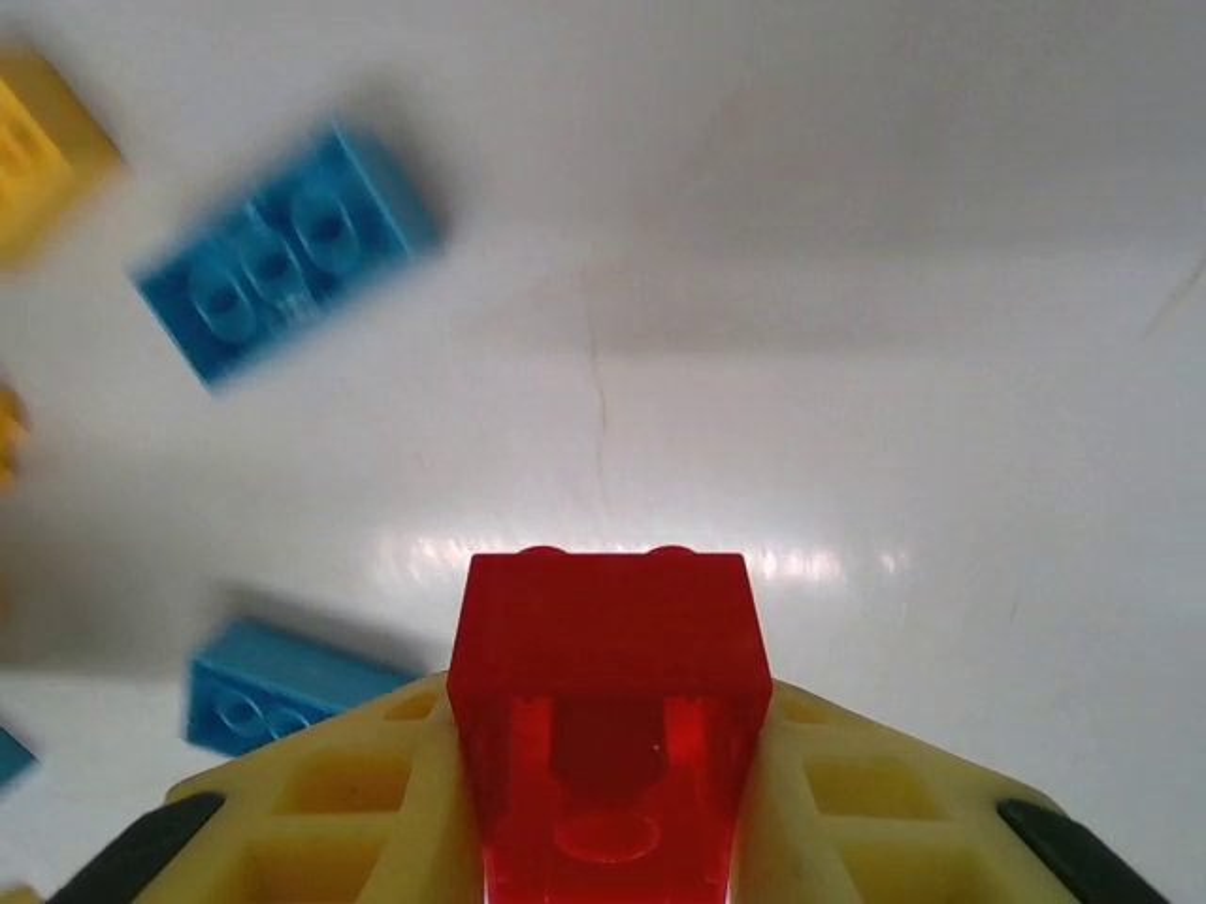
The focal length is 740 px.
1. If the hand sits mid-frame, which side of it, right or left, has more room to spare because of the blue lego at (342,217)?
right
2. In a photo editor, should I drag the red lego at (609,678) left or right to bring it horizontally closer to the blue lego at (342,217)?
left
3. Does a band rising from the image's bottom edge touch the blue lego at (342,217) before it touches the red lego at (609,678)?
no
4. Relative to the blue lego at (342,217), does the red lego at (609,678) belong to the foreground or the background of the shot?
the foreground
